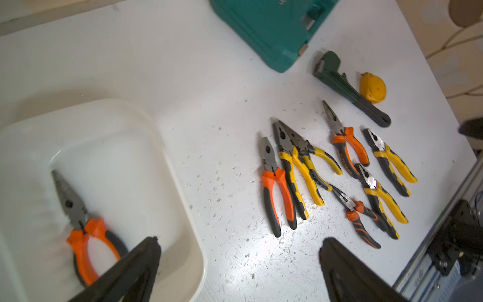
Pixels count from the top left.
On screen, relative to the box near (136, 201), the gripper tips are lower.
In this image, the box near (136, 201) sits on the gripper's left.
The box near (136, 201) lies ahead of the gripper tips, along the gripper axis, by 12.3 centimetres.
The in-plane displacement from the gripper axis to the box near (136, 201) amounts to 15.0 centimetres left and 8.4 centimetres down.
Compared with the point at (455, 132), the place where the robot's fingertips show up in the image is lower.
